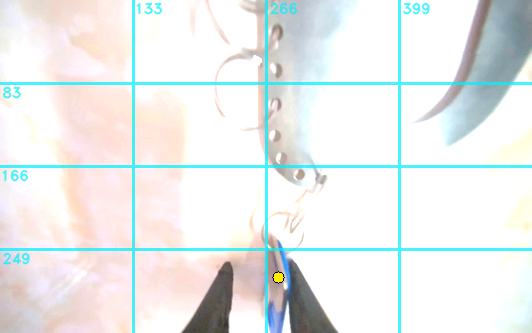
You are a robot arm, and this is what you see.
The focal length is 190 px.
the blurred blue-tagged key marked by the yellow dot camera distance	8.2 cm.
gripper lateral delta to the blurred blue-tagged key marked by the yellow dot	Right: 0.9 cm.
